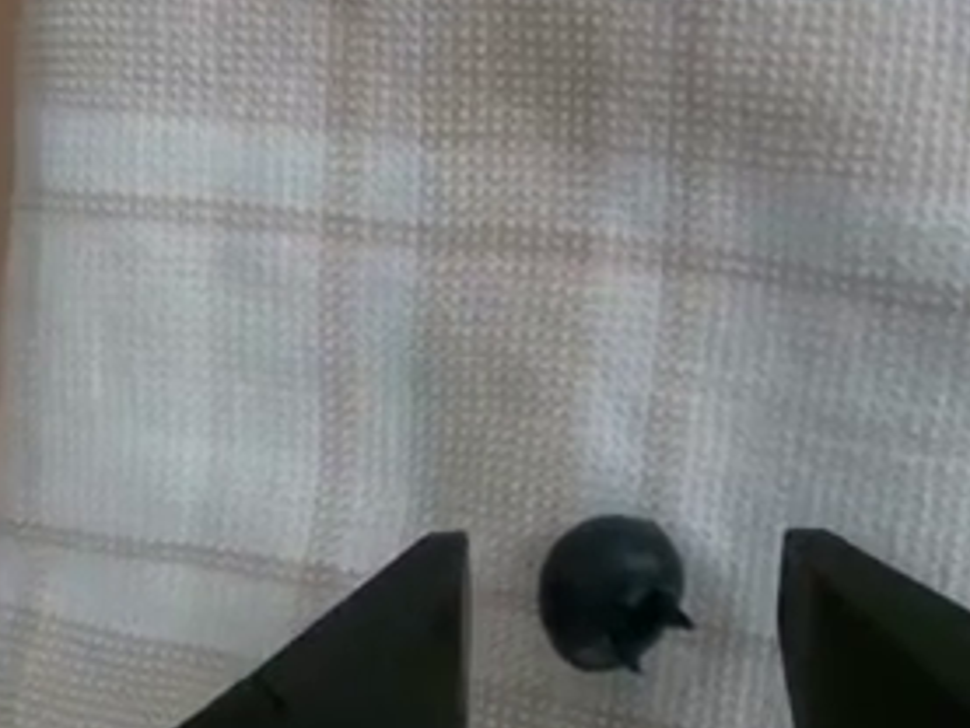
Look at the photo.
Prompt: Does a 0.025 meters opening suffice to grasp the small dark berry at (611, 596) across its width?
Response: yes

